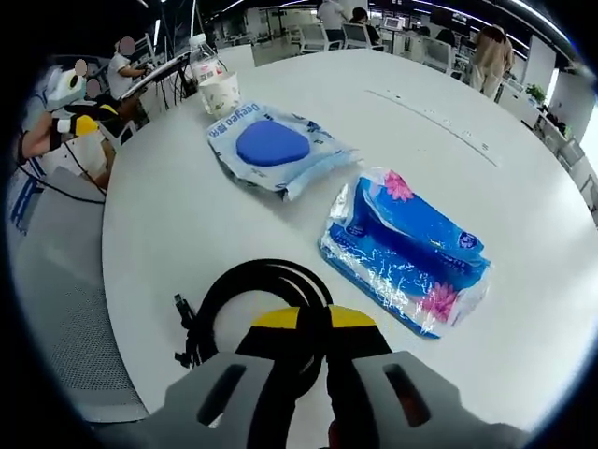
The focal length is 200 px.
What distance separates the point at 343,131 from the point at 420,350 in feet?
0.85

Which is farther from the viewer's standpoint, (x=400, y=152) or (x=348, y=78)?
(x=348, y=78)

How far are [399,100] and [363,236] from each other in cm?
31.9

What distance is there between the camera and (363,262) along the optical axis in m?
0.14

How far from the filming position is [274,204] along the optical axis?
18.7cm

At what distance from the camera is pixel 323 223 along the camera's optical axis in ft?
0.56

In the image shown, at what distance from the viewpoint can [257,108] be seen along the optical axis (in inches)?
10.59

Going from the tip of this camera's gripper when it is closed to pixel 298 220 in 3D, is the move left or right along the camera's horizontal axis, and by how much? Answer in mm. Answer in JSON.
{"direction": "left", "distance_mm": 20}

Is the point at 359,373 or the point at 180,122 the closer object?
the point at 359,373

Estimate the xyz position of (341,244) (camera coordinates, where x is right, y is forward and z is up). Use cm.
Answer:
(2.6, 15.2, -2.0)

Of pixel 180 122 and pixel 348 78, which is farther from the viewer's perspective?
pixel 348 78

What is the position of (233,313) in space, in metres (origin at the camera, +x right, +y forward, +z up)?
(-0.058, 0.133, -0.074)

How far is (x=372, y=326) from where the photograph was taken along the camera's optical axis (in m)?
0.08

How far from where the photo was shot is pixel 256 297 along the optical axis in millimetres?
139

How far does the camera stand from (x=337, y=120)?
0.26m

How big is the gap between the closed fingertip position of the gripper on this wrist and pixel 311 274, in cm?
2.4

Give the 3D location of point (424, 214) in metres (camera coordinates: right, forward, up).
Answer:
(0.110, 0.164, 0.004)

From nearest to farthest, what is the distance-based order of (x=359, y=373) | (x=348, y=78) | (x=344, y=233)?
(x=359, y=373) → (x=344, y=233) → (x=348, y=78)

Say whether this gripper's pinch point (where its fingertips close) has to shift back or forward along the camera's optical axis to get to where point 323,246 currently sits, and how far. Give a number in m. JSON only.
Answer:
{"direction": "forward", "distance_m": 0.024}

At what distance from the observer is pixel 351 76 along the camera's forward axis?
1.289 ft

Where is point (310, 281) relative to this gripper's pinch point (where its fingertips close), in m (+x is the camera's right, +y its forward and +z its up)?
(-0.010, 0.015, 0.009)

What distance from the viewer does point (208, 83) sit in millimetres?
254

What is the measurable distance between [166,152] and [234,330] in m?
0.32

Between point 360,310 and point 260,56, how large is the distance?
5028mm

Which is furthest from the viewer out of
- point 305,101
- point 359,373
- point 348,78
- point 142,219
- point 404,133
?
point 348,78

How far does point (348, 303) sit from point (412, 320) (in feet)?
0.17
